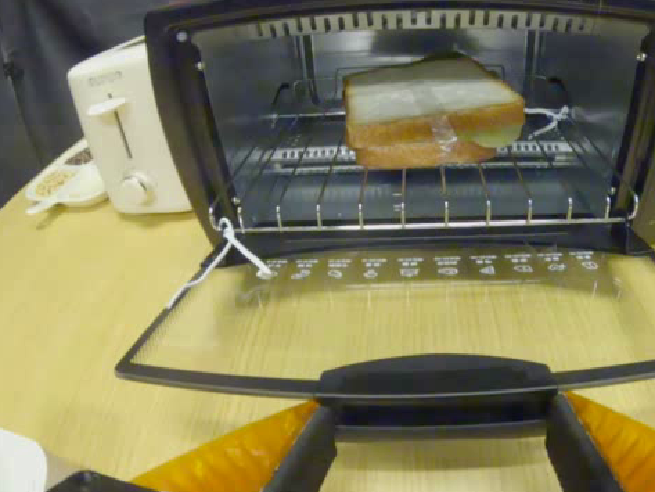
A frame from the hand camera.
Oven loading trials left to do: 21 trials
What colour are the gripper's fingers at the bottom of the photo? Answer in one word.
Orange
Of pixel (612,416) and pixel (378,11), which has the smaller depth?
The closer one is pixel (612,416).
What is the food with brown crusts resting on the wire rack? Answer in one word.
Sandwich
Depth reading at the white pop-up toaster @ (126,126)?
Roughly 29.7 cm from the viewpoint.
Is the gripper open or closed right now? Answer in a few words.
It is open.
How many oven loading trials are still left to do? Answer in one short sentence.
There are 21 trials left to do.
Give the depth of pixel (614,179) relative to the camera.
Its depth is about 21.3 cm.
